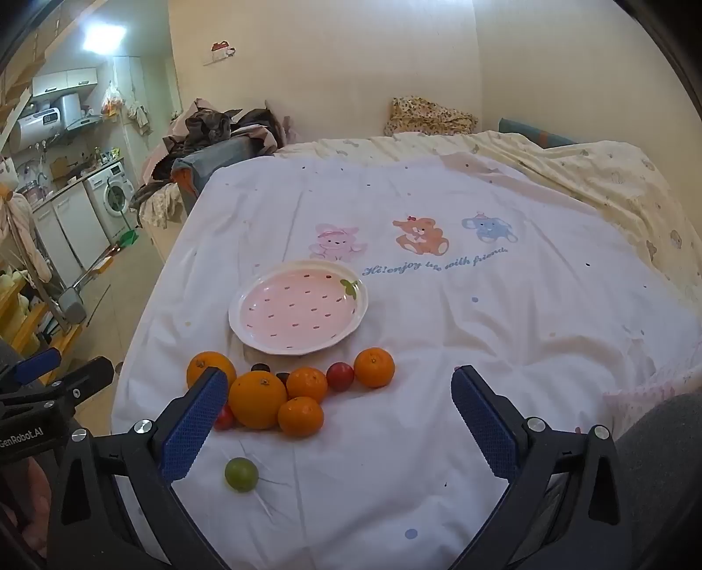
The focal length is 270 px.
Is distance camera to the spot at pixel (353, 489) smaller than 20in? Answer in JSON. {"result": true}
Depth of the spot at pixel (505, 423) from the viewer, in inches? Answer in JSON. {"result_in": 2.5}
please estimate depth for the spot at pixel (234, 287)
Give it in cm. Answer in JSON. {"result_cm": 43.1}
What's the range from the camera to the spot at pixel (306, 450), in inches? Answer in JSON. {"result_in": 8.6}
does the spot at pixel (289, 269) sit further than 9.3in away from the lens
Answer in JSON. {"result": true}
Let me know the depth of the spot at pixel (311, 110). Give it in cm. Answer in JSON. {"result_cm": 143.8}
